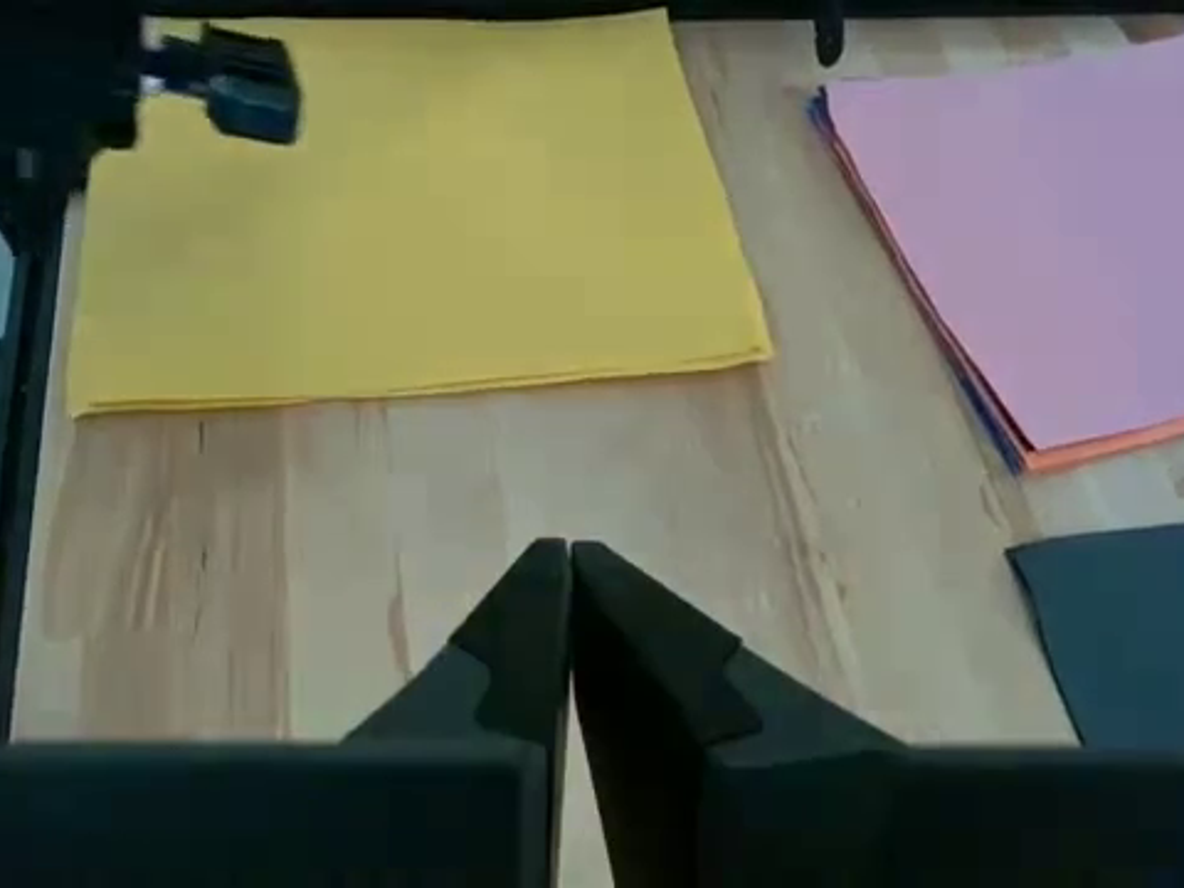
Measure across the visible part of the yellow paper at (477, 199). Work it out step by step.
Real size ~ 31.5 cm
Opposite edges: (83, 223), (721, 185)
Apparent size = sqrt((721 - 83)**2 + (223 - 185)**2) = 639 px
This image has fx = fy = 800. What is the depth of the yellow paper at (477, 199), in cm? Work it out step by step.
Distance from the camera = focal length * real size / apparent size = 800 * 31.5 / 639 = 39.4 cm
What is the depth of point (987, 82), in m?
0.469
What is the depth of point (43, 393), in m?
0.335
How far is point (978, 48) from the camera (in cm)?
48.6
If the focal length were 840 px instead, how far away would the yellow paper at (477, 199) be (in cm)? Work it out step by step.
Distance from the camera = focal length * real size / apparent size = 840 * 31.5 / 639 = 41.4 cm
